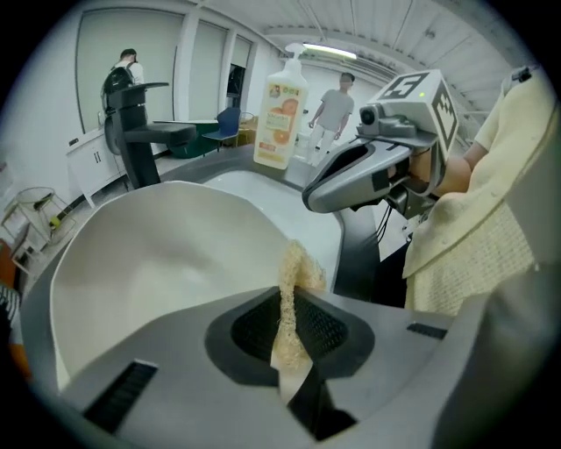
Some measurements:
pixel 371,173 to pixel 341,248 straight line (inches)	6.1
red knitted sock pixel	not found
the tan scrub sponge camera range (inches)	3.9
